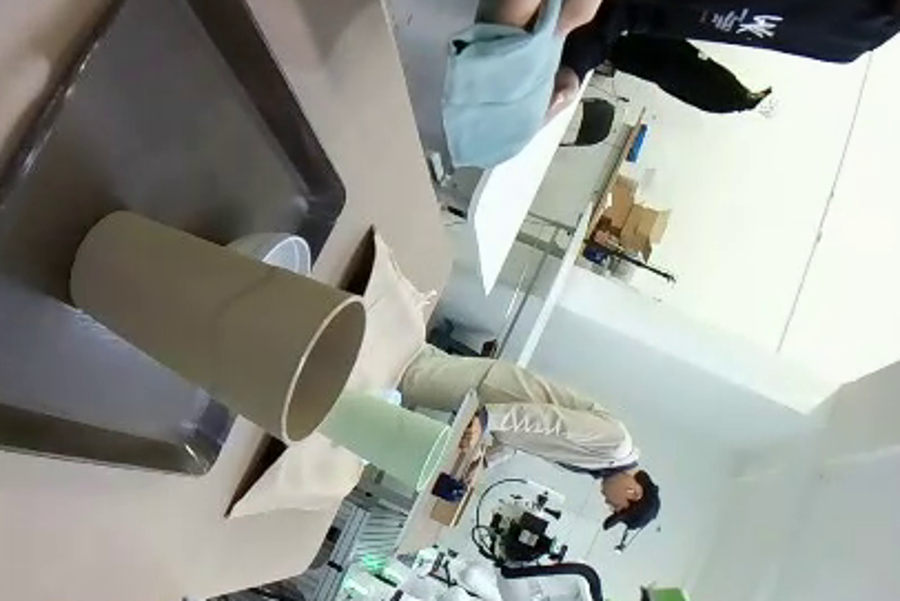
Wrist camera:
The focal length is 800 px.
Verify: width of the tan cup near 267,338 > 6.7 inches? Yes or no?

No

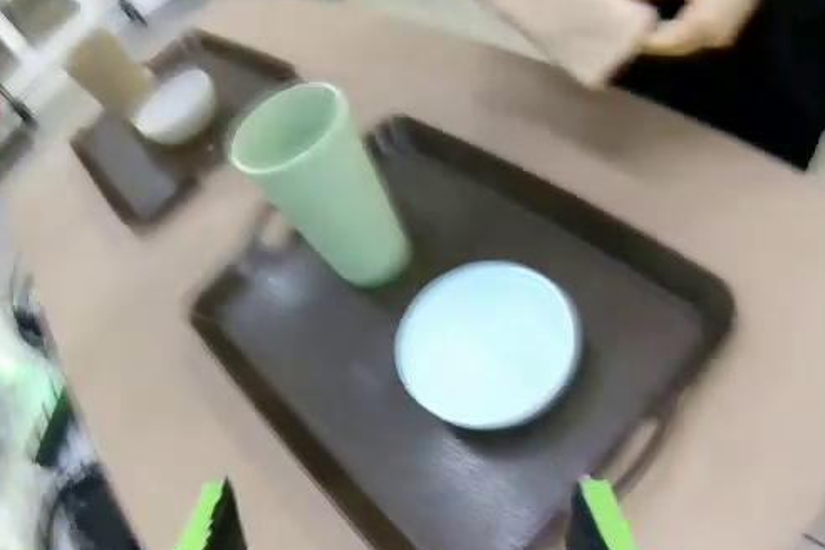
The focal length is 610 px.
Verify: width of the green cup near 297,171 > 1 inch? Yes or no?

Yes

